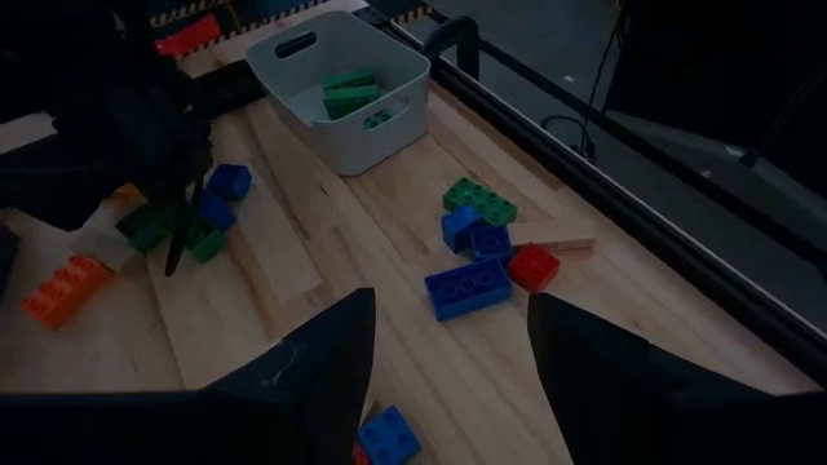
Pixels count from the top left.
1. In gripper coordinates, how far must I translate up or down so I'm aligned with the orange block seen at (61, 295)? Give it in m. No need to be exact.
It's 0.13 metres down in the gripper's frame.
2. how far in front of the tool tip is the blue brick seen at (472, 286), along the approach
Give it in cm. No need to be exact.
Close to 21 centimetres.
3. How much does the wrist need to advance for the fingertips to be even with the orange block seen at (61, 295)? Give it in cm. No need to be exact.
Something like 23 centimetres.
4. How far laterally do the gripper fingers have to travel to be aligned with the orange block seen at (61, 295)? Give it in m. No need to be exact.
Estimate: 0.33 metres left.
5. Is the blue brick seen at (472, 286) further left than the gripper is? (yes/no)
No
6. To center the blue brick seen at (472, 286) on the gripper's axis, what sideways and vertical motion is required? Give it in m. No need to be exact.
The gripper should go 0.03 metres right and 0.10 metres down.
